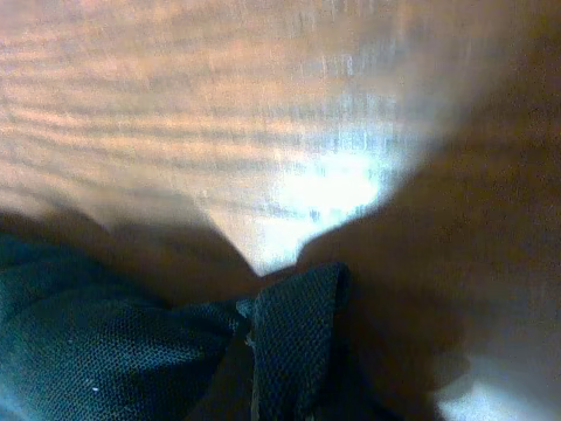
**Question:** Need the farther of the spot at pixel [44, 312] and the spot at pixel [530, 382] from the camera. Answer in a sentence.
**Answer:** Of the spot at pixel [44, 312] and the spot at pixel [530, 382], the one sitting further away is the spot at pixel [44, 312].

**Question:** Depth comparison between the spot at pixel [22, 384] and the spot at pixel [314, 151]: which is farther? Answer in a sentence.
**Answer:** Looking at the spot at pixel [22, 384] and the spot at pixel [314, 151], the one further back is the spot at pixel [22, 384].

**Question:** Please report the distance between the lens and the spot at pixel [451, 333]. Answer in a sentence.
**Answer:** Looking through the camera, the spot at pixel [451, 333] is about 7.5 centimeters away.

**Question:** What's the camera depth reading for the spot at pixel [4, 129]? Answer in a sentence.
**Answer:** In camera coordinates, the spot at pixel [4, 129] has a depth of 14.7 centimeters.

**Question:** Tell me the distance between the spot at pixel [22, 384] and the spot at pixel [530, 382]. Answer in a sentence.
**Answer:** The direct distance between the spot at pixel [22, 384] and the spot at pixel [530, 382] works out to 11.9 centimeters.

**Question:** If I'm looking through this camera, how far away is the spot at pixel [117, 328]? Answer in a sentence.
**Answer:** The picture puts the spot at pixel [117, 328] at a depth of 9.9 centimeters.

